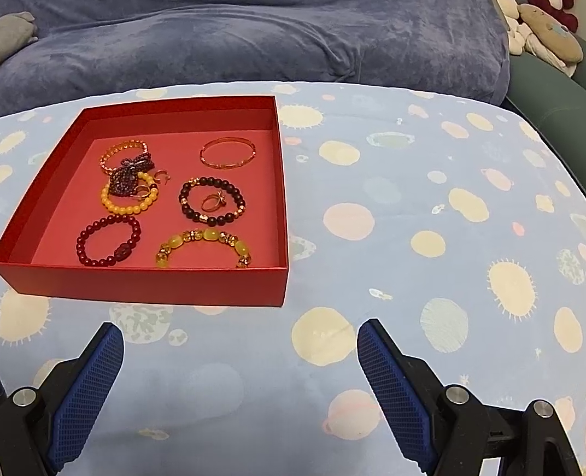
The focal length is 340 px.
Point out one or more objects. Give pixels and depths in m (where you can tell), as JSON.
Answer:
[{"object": "shallow red box", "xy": [141, 289], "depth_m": 0.222}, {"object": "blue-covered sofa", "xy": [239, 7], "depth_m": 0.952}, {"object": "thin gold bangle", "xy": [228, 152]}]

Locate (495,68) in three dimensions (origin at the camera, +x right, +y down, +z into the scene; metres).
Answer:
(0.737, -0.579, 0.926)

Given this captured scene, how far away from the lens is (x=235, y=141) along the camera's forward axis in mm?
378

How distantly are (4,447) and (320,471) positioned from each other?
0.186 metres

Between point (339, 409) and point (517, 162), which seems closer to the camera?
point (339, 409)

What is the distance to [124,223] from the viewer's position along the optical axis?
0.948 ft

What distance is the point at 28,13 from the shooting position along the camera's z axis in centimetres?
83.9

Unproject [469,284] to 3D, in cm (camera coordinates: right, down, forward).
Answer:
(16.1, 4.1, 27.5)

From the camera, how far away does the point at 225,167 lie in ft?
1.136

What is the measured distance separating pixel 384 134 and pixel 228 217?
0.807 feet

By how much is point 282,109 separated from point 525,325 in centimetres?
38.9

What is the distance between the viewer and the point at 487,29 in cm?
94.6

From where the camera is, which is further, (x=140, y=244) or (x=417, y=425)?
(x=140, y=244)

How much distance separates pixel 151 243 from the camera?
0.277 meters

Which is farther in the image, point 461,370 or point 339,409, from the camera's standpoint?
point 461,370

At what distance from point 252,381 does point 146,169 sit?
0.249 m

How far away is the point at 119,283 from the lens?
21.5 centimetres

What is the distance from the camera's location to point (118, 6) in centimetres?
95.3
